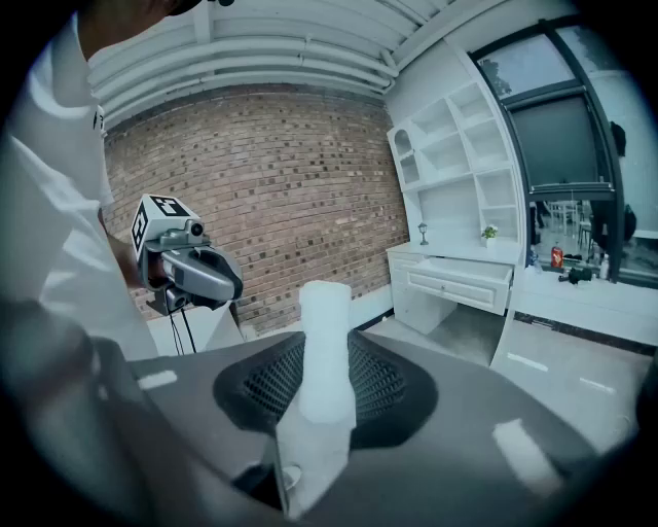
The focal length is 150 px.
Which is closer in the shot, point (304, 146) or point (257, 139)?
point (257, 139)

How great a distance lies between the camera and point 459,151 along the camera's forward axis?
957 millimetres

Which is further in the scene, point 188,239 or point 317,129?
point 317,129

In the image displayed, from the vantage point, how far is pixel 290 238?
118.1cm

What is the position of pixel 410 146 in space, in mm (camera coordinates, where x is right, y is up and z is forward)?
(759, 1044, 1169)

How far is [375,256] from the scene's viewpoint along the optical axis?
4.998ft

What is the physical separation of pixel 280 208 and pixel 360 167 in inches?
34.27

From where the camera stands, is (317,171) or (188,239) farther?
(317,171)

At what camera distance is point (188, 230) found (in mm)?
170

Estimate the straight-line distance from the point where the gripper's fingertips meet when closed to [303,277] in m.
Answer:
1.17

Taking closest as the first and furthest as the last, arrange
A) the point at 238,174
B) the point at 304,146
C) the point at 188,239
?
the point at 188,239, the point at 238,174, the point at 304,146

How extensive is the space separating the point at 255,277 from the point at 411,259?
122.6 centimetres

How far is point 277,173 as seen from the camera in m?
1.08

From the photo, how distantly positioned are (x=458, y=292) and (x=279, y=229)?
120.3 centimetres

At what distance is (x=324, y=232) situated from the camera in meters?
1.29

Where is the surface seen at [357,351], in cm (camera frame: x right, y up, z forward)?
(1.9, -6.3, 9.5)

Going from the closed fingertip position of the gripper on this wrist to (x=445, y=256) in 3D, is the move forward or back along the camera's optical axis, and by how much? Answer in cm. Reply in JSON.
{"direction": "forward", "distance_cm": 77.8}

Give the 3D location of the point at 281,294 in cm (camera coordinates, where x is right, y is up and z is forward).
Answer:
(-38.7, -29.3, 119.9)

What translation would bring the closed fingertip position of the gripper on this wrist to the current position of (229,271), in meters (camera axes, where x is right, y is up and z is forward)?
(-0.117, 0.037, 0.068)

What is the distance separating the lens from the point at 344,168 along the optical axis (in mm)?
1299

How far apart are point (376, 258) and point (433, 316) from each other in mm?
766

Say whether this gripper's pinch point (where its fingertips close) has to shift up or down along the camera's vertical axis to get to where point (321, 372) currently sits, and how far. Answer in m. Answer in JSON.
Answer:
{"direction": "down", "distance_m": 0.029}

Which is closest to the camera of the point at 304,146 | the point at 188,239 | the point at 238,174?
the point at 188,239

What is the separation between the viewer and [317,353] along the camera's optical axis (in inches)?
3.91

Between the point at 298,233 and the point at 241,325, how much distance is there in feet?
2.90

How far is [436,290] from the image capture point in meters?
0.74

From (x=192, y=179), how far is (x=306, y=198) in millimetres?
901
